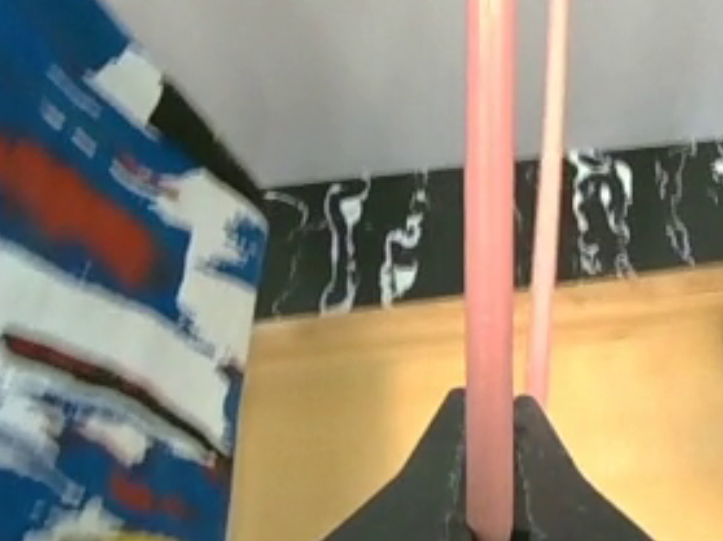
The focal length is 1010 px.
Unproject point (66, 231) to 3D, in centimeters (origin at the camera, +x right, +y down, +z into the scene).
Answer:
(-9.1, -1.2, 33.4)

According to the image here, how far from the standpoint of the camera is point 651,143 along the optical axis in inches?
25.65

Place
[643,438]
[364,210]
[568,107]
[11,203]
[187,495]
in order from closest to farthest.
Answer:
[11,203] < [187,495] < [643,438] < [568,107] < [364,210]

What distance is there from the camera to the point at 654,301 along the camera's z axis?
0.551 metres

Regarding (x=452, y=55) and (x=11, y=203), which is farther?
(x=452, y=55)

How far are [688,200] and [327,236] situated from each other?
0.232 m

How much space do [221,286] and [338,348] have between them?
0.165m

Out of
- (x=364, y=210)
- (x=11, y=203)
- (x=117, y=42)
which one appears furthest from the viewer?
(x=364, y=210)

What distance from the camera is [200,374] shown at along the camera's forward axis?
41.4 centimetres

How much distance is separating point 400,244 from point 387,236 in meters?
0.010

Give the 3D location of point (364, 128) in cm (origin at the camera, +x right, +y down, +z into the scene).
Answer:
(0.3, -8.7, 62.8)

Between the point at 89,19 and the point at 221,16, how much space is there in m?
0.201

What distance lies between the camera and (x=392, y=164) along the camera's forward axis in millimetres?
667

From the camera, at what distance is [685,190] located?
632mm

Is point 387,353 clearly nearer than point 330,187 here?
Yes

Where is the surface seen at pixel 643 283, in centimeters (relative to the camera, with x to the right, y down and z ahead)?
(15.8, 0.7, 55.1)

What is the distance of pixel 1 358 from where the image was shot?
0.304 m

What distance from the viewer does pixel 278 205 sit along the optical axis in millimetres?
674

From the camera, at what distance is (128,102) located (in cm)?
36.8

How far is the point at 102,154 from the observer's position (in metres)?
0.354

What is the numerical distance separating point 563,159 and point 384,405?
20.7 cm

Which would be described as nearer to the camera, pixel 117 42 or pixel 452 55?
pixel 117 42

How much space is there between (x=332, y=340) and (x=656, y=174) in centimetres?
23.9
